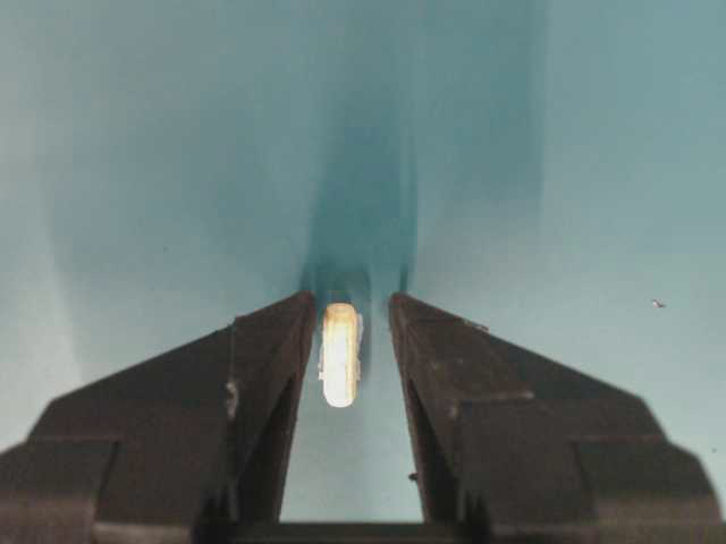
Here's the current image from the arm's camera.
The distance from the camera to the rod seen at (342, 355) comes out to 16.3 cm.
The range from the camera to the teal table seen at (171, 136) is 15.6 cm.
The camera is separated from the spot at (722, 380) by 17.1 cm.
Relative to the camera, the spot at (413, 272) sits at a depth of 16.5 cm.
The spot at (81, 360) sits 17.6 cm from the camera.
